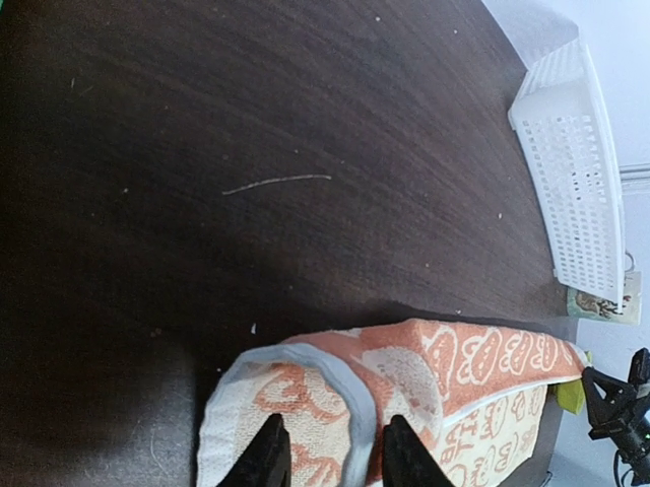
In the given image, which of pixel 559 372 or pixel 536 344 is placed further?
pixel 559 372

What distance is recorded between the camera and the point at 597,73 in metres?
0.391

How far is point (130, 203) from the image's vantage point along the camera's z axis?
102 millimetres

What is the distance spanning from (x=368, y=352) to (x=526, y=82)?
39.8 centimetres

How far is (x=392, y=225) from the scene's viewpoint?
0.187m

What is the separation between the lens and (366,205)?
0.173 meters

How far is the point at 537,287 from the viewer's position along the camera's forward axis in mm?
370

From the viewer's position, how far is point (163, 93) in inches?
4.21

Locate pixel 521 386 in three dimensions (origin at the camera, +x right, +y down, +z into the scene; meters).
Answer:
(0.171, 0.120, 0.264)

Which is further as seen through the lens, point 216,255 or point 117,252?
point 216,255

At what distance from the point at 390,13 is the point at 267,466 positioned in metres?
0.257

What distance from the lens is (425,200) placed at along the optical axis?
0.207 m

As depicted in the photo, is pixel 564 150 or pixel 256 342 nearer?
pixel 256 342

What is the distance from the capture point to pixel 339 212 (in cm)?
16.2

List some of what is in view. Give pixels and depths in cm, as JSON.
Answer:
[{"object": "towel", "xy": [457, 375], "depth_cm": 20.8}]

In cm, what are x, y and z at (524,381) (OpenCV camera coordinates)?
(17.8, 11.9, 26.9)

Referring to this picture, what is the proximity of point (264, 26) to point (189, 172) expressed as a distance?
0.268ft

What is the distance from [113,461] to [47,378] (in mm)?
39
